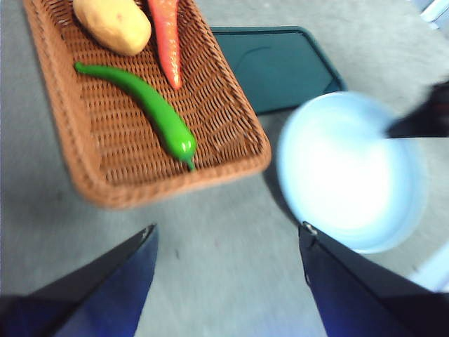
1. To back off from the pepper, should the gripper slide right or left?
Right.
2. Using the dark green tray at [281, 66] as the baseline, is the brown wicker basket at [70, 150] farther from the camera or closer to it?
Closer.
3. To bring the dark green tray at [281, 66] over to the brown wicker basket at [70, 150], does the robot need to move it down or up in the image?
Down.
